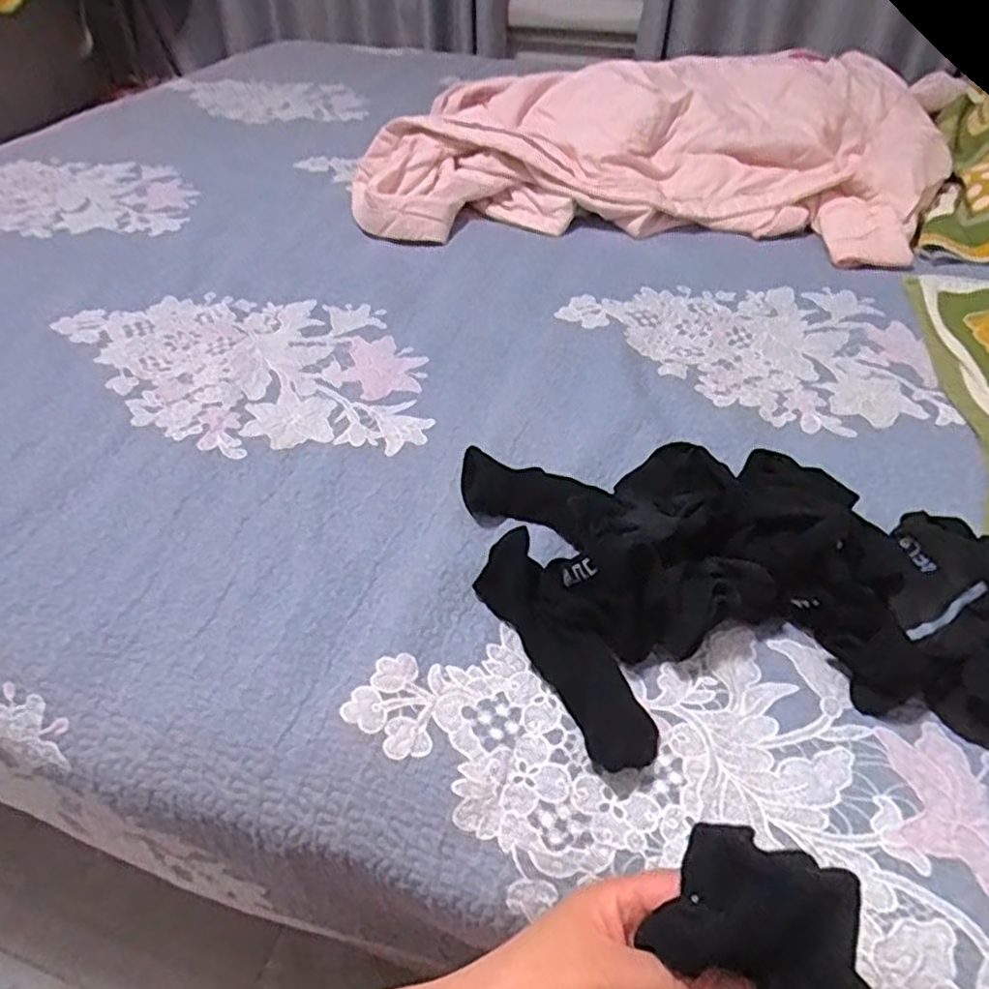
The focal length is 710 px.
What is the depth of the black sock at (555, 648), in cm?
50.4
